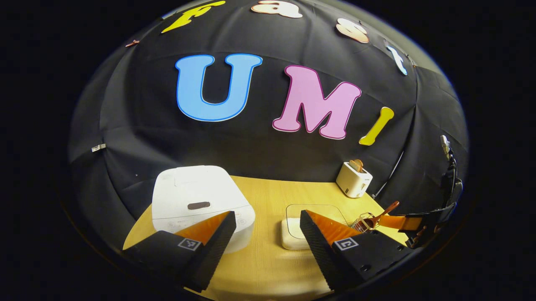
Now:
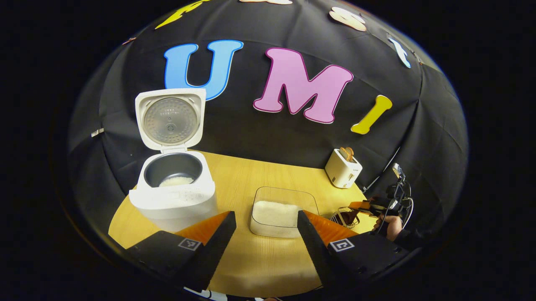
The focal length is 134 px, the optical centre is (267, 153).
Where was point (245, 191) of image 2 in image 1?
[267, 210]
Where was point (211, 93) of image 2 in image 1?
[229, 112]
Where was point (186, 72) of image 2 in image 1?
[201, 86]
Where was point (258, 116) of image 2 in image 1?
[275, 135]
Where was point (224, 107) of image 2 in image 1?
[242, 126]
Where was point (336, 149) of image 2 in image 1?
[345, 162]
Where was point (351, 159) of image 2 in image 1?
[361, 170]
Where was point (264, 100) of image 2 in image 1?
[283, 120]
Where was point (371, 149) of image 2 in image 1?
[377, 158]
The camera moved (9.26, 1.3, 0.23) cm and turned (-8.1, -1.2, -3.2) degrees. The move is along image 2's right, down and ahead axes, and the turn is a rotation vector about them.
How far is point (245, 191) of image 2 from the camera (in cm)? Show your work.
In image 1: (267, 210)
Lens distortion: too large to triangulate
Estimated depth: about 54.0 cm
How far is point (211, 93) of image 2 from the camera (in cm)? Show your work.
In image 1: (229, 112)
Lens distortion: too large to triangulate
Estimated depth: about 43.0 cm
